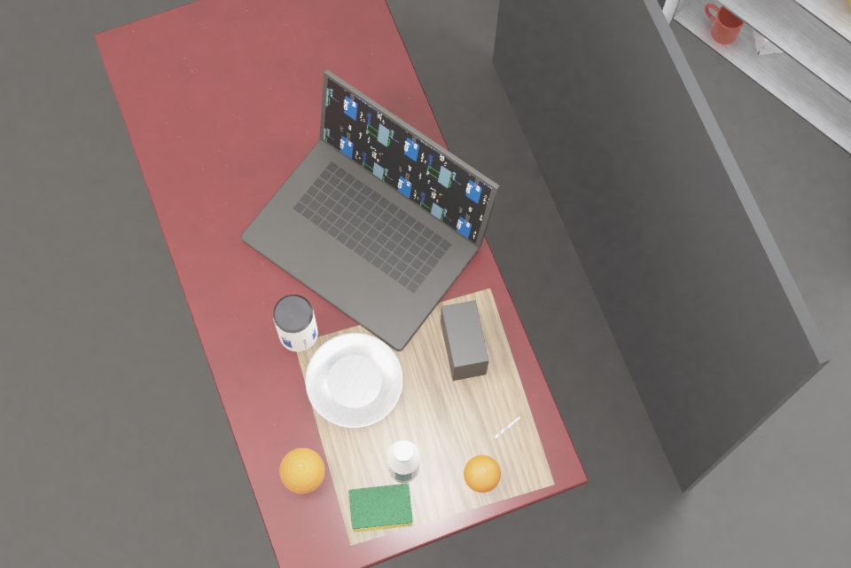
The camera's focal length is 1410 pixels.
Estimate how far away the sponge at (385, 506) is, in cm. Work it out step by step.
True size: about 9.9 cm
Opposite edges: (350, 511), (410, 504)
Size in pixels = sqrt((410 - 350)^2 + (511 - 504)^2) = 60 px
Depth = focal length * true size / size in pixels = 1410 * 9.9 / 60 = 232.7 cm
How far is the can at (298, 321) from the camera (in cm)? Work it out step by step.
True size: about 6.3 cm
Opposite edges: (276, 329), (313, 317)
Size in pixels = sqrt((313 - 276)^2 + (329 - 317)^2) = 39 px
Depth = focal length * true size / size in pixels = 1410 * 6.3 / 39 = 227.8 cm
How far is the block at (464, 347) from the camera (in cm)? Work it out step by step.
True size: about 12.4 cm
Opposite edges: (456, 304), (471, 376)
Size in pixels = sqrt((471 - 456)^2 + (376 - 304)^2) = 74 px
Depth = focal length * true size / size in pixels = 1410 * 12.4 / 74 = 236.3 cm
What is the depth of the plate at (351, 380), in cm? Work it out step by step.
True size: about 16.1 cm
Opposite edges: (306, 380), (402, 380)
Size in pixels = 402 - 306 = 96 px
Depth = focal length * true size / size in pixels = 1410 * 16.1 / 96 = 236.5 cm
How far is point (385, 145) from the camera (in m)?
2.39
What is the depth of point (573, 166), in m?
2.98
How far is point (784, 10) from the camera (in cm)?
320.3
